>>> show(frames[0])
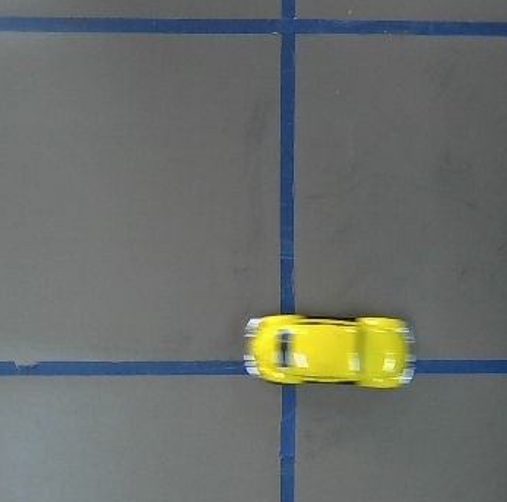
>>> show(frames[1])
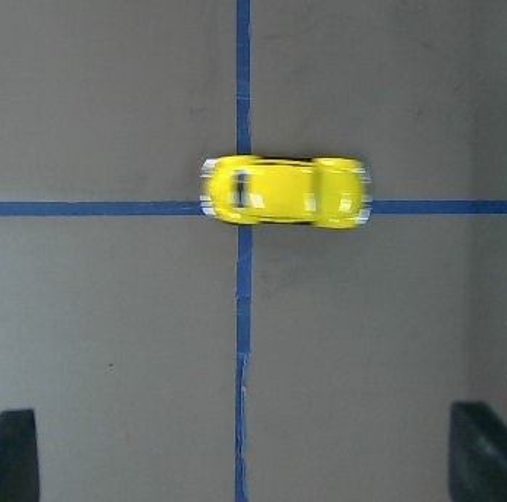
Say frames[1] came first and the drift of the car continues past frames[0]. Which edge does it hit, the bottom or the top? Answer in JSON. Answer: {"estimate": "the bottom"}
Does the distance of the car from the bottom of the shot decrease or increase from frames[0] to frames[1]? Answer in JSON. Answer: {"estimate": "increase"}
